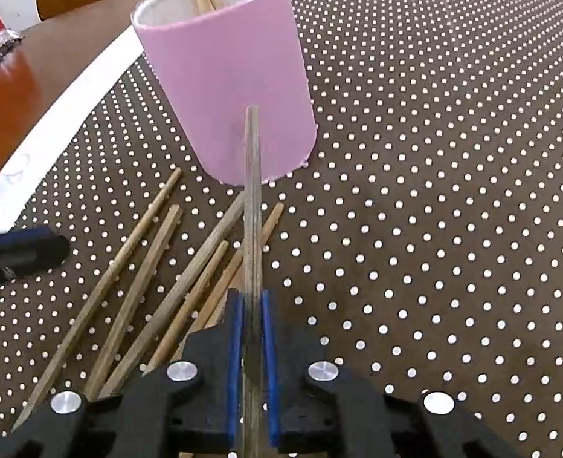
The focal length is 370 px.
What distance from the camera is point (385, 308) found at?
157mm

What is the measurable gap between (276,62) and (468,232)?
12.1 cm

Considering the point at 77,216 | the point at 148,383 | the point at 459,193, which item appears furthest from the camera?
the point at 77,216

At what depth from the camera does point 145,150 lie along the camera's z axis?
0.267 m

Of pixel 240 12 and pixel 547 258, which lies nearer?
pixel 240 12

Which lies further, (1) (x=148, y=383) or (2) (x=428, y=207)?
(2) (x=428, y=207)

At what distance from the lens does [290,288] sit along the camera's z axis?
17.2cm

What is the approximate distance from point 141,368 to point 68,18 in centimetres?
70.5

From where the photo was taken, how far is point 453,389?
0.433ft

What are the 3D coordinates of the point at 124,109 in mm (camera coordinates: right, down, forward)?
(-142, -108, 309)

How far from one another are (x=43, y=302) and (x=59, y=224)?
2.53 inches

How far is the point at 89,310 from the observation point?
190mm

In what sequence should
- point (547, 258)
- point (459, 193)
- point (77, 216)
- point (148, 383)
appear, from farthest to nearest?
point (77, 216)
point (459, 193)
point (547, 258)
point (148, 383)

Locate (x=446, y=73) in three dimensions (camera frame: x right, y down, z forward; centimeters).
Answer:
(12.0, -10.9, 23.5)

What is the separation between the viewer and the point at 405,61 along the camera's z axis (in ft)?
0.813

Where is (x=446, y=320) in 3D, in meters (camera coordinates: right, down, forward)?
(0.072, 0.040, 0.149)

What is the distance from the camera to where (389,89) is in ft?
0.765

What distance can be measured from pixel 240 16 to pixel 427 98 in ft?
0.478

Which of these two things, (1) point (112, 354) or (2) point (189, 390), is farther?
(1) point (112, 354)

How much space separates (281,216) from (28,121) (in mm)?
336

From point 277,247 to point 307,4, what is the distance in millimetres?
279

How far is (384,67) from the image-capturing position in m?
0.247

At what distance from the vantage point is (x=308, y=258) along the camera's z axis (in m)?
0.179
